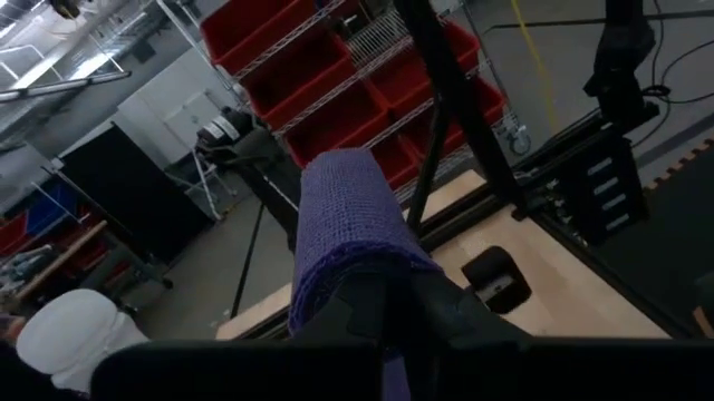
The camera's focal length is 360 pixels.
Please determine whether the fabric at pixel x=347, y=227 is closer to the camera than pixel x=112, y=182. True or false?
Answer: true
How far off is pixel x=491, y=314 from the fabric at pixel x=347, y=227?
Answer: 4.7cm
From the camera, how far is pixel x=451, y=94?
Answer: 54.6cm
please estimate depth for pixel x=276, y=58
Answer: 175.3cm
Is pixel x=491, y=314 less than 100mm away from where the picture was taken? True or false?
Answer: true
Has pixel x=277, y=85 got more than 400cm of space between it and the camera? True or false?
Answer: false
